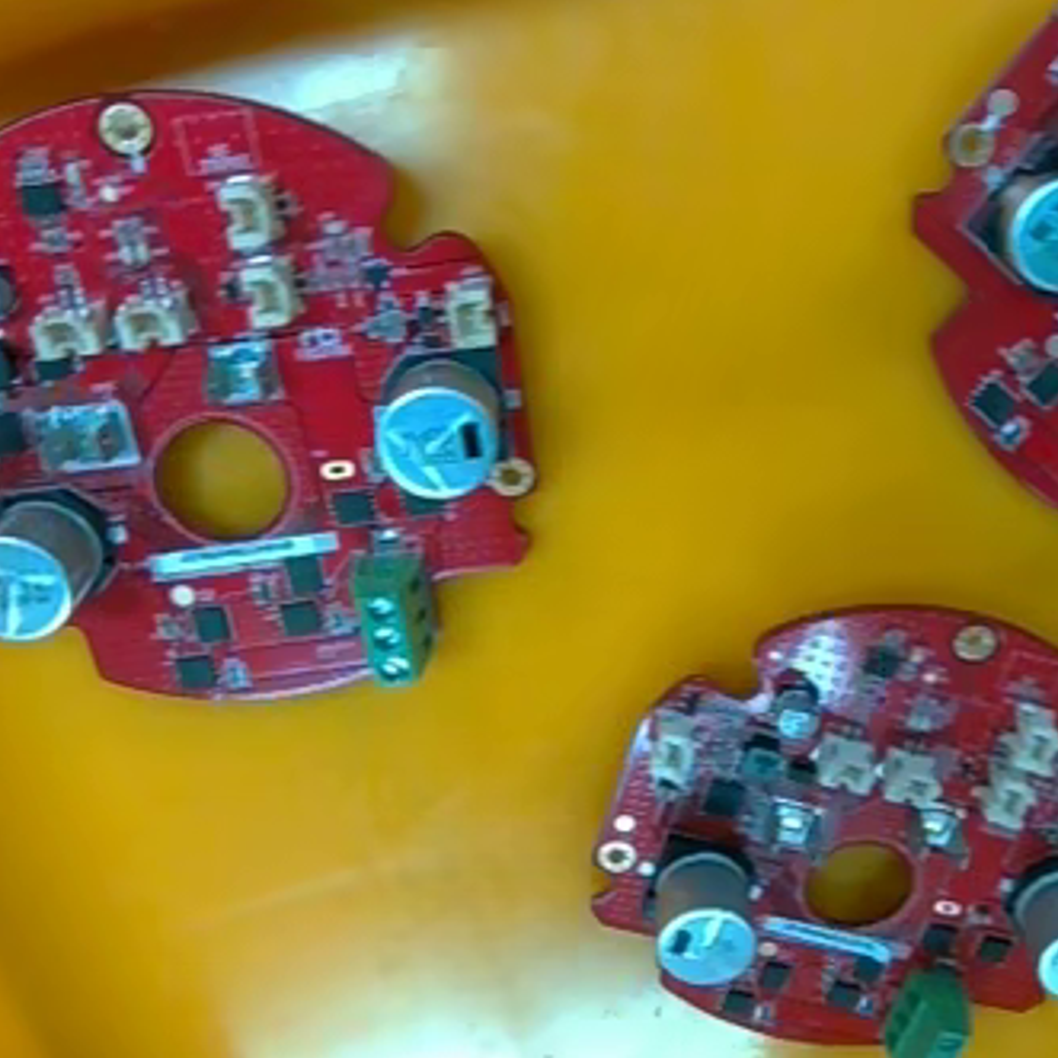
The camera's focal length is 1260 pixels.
Tell me if the silver cylinder @ (701, 912) would slide into a 0.026 m opening without touching the sides. Reply YES or NO.
Answer:
YES
How long is the green terminal @ (394, 599), as best you can tell, in m?
Answer:
Around 0.019 m, longest side.
How far away does the green connector block @ (931, 1018) sit from the point where this was shot, in m?
Answer:
Its depth is about 0.217 m.
